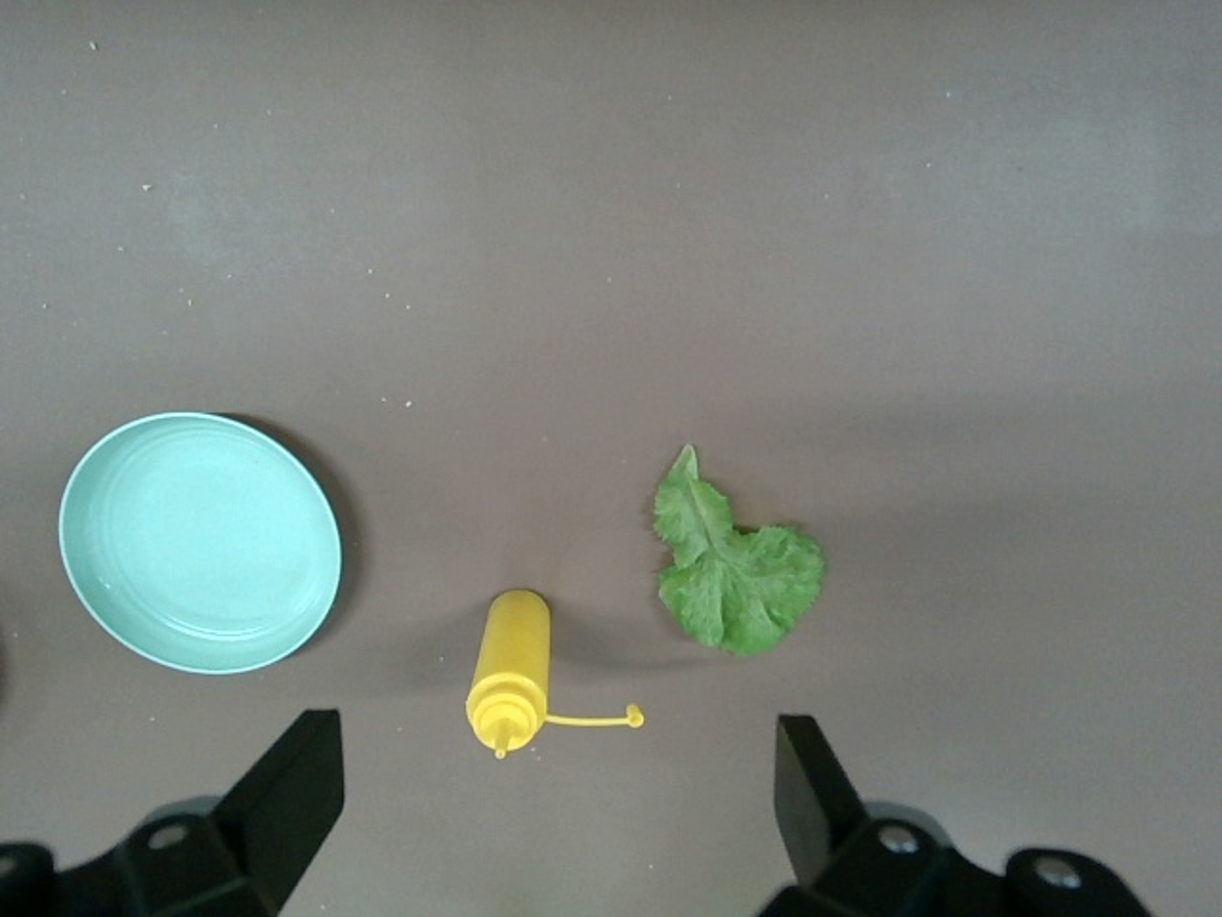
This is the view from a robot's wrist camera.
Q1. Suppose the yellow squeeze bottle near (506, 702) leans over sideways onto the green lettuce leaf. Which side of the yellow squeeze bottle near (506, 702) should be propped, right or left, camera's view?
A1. right

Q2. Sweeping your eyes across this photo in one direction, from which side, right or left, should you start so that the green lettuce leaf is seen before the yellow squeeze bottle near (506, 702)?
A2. right

